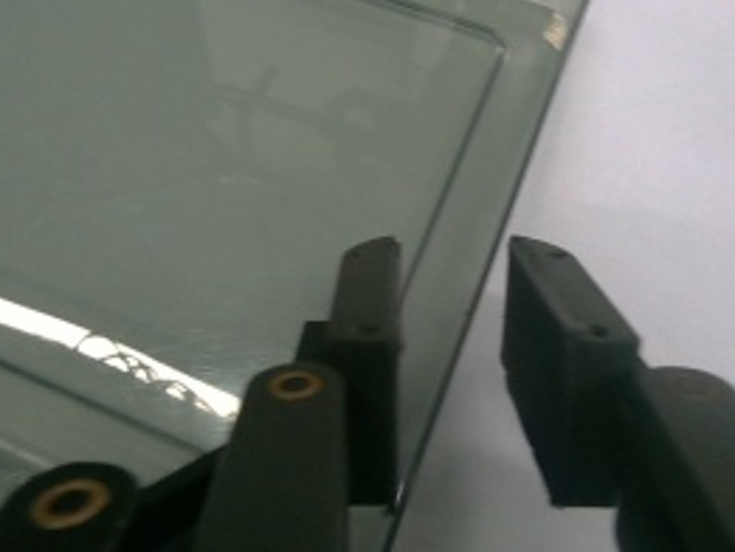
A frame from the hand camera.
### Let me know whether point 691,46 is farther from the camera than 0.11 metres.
Yep

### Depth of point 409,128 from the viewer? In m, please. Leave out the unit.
0.142

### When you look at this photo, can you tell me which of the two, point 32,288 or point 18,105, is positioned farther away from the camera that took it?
point 18,105

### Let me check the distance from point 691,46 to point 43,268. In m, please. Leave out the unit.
0.154

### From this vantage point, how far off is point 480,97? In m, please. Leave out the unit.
0.142

